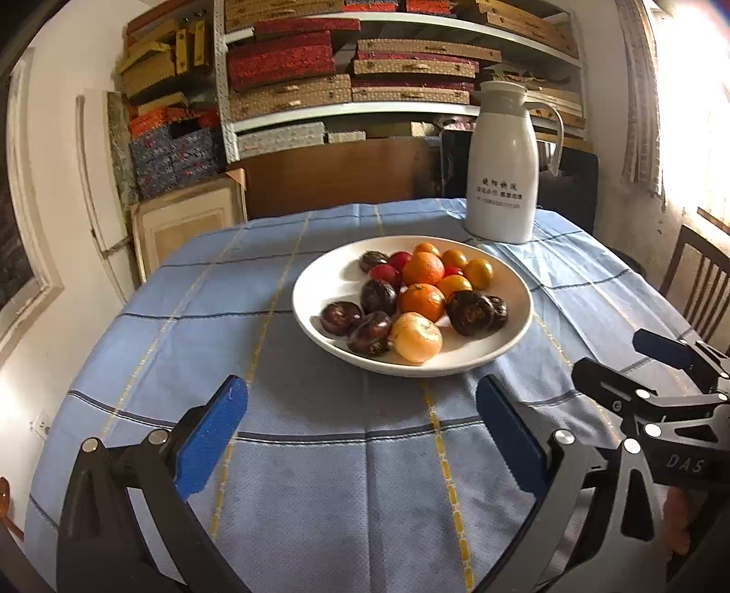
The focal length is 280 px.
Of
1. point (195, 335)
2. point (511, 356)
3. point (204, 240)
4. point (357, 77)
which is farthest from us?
point (357, 77)

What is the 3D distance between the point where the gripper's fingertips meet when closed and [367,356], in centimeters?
10.2

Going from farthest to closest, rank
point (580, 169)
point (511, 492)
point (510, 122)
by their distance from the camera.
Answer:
point (580, 169), point (510, 122), point (511, 492)

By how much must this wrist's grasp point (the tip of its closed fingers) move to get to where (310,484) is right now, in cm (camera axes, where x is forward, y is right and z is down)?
(2.9, -3.4, 9.0)

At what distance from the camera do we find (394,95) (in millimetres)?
958

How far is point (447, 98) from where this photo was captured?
0.96m

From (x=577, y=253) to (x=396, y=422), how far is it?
0.46m

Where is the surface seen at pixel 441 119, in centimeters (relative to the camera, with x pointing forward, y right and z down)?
(108.4, 37.9, -85.2)

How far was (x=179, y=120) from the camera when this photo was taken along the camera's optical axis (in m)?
1.01

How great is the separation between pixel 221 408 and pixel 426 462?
14.5 cm

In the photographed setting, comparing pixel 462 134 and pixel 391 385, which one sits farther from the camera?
pixel 462 134

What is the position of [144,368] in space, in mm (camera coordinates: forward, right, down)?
(249, -254, 79)

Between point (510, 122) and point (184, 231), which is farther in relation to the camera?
point (184, 231)

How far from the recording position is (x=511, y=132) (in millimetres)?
361

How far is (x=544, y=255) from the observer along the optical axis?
0.41 meters

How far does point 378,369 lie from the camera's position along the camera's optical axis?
0.656ft

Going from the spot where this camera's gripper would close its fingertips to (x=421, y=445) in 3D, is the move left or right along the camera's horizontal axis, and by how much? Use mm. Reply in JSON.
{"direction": "right", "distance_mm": 44}

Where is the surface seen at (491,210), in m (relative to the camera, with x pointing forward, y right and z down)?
(0.437, 0.228, -0.158)

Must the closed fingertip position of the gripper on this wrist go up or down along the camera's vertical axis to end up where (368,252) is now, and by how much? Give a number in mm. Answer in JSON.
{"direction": "up", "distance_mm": 99}

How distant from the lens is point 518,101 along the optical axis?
330mm

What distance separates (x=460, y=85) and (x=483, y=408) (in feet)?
4.63

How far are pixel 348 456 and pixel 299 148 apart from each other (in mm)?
1193

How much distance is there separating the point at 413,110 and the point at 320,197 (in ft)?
1.89

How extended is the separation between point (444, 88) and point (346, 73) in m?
0.44

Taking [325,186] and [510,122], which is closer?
[510,122]

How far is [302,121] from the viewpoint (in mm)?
1054

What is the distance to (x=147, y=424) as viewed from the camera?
0.621 feet
